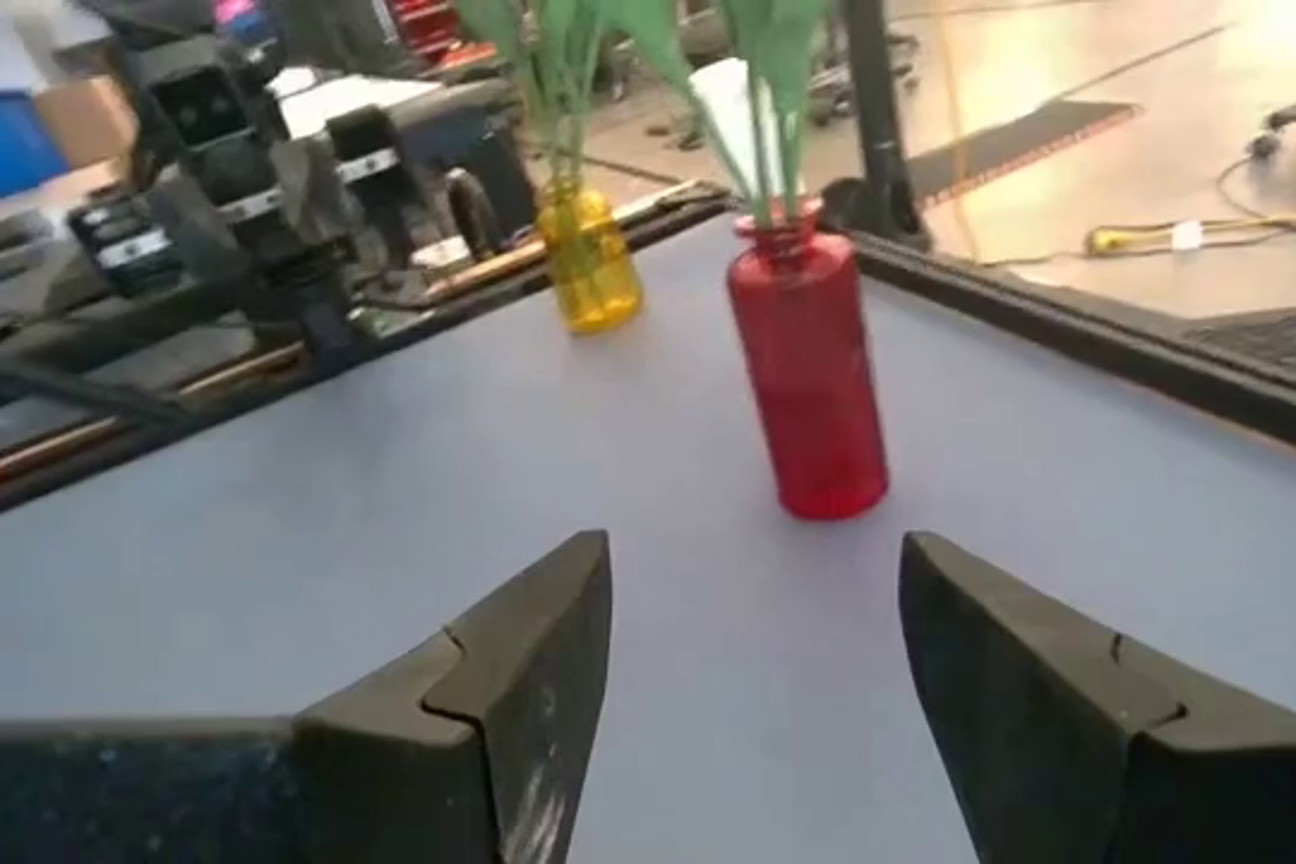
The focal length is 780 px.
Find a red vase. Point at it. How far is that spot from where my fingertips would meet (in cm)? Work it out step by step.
Where the fingertips would meet: pixel (763, 566), depth ≈ 10.9 cm
Red vase: pixel (798, 301), depth ≈ 29.3 cm
Ahead = object depth - fingertip depth = 29.3 - 10.9 = 18.4 cm
Right of the fingertips ≈ 3.1 cm
Down from the fingertips ≈ -6.9 cm
Straight-line distance = sqrt(ahead^2 + right^2 + down^2) = sqrt(18.4^2 + 3.1^2 + (-6.9)^2) = 19.9 cm
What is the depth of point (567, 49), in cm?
48.8
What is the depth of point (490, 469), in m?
0.460
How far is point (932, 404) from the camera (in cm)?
40.2
